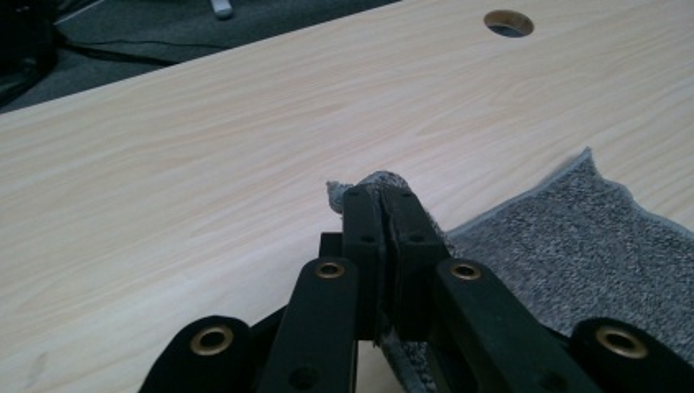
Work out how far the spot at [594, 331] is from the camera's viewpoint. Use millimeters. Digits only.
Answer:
60
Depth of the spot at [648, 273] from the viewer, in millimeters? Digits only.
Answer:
211
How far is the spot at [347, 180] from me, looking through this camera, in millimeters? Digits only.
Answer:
255
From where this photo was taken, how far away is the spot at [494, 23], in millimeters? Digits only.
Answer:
367
